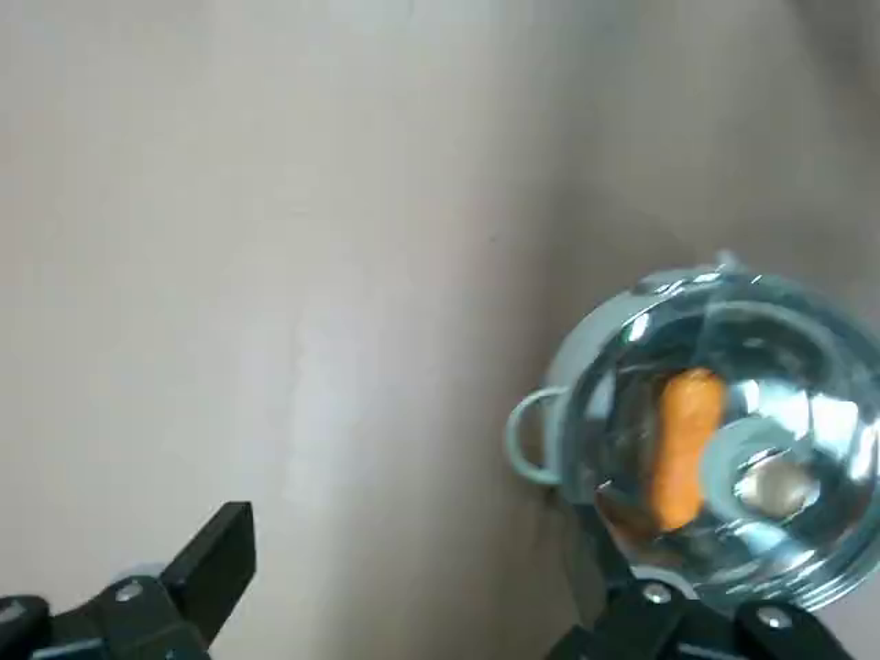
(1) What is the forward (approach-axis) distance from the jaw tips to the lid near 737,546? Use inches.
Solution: 9.9
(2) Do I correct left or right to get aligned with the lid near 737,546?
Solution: right
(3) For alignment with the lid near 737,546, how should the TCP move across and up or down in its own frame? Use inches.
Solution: right 9.4; down 5.8
